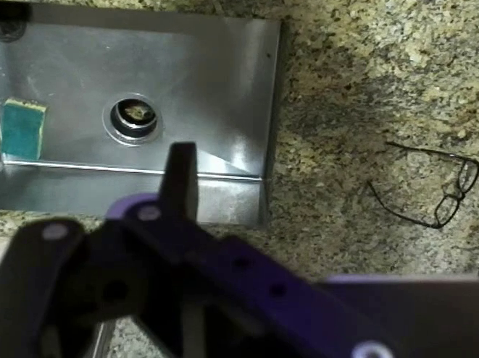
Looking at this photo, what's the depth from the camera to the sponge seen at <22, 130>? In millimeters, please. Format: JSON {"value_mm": 1006}
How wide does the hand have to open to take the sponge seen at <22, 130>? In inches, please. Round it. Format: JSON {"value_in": 3}
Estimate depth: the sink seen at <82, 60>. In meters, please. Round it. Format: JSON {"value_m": 0.94}
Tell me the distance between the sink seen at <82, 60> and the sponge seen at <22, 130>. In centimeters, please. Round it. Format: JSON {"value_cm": 19}
